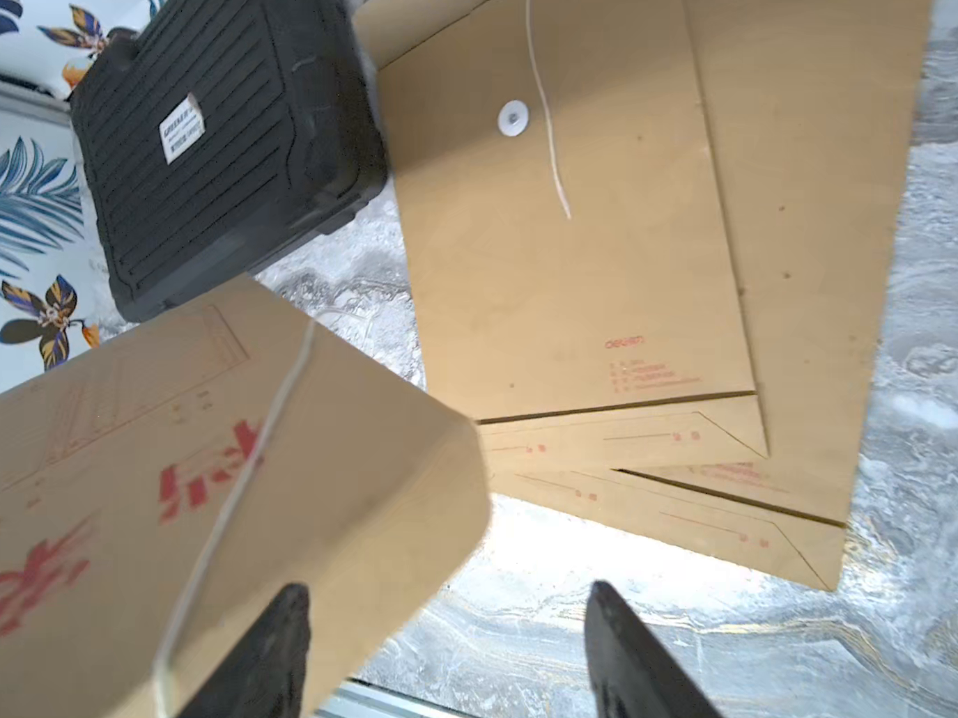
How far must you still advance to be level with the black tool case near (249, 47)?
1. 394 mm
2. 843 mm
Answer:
1
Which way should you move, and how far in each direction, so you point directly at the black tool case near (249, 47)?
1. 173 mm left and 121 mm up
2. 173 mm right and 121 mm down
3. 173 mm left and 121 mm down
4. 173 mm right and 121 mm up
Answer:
1
